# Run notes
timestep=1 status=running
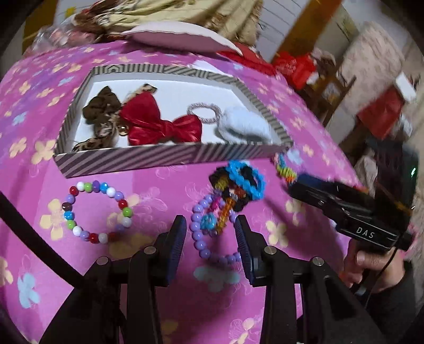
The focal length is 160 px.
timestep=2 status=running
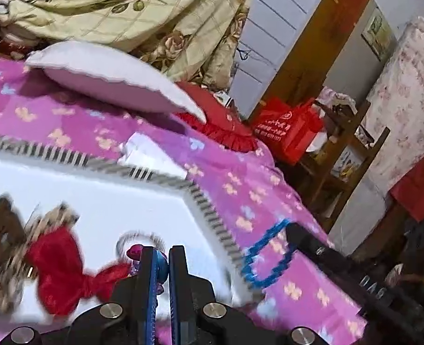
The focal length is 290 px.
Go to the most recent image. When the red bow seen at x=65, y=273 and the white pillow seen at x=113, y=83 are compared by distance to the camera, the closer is the red bow.
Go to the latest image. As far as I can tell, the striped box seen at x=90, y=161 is 0.347 m from the camera.
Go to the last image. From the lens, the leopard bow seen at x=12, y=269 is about 0.171 m away.
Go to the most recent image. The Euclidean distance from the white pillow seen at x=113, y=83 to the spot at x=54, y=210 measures 0.362 m.
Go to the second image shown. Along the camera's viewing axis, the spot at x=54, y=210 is 0.233 m out.
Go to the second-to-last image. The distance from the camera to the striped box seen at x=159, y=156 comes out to 0.154 m.
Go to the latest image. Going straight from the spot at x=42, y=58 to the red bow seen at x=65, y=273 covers 0.406 m.
